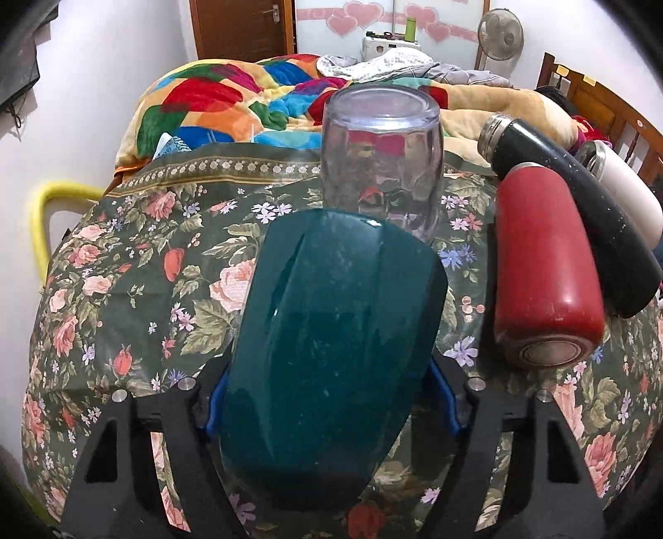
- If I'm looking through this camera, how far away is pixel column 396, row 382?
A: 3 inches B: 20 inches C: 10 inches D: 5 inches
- A
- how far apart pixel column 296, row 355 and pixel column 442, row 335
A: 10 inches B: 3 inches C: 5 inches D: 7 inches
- B
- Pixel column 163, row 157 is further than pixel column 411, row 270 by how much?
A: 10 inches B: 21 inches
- A
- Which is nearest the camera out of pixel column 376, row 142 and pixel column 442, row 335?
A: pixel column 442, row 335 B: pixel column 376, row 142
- B
